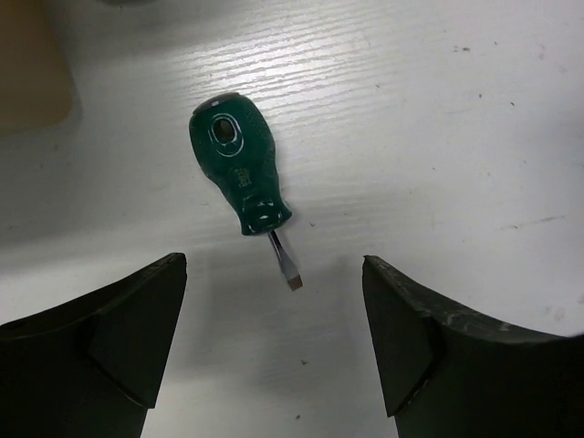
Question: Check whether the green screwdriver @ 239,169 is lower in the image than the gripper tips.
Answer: no

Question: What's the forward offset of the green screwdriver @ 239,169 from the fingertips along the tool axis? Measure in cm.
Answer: 2.9

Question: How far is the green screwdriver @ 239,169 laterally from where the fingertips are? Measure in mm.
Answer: 14 left

